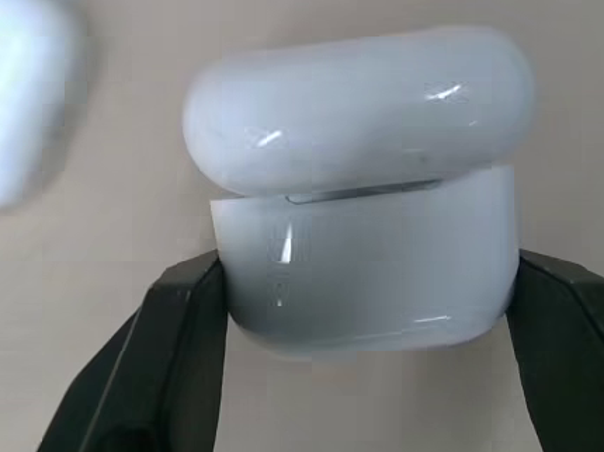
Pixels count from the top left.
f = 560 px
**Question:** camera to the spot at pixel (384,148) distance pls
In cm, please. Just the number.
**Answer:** 7.6

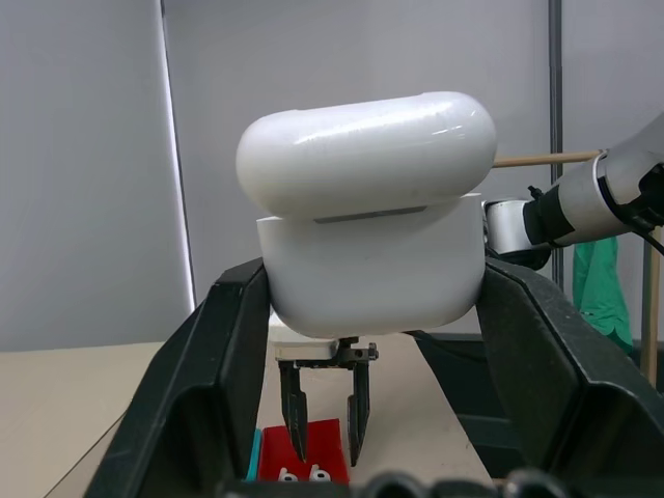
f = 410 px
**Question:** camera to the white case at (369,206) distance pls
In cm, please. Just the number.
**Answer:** 8.1

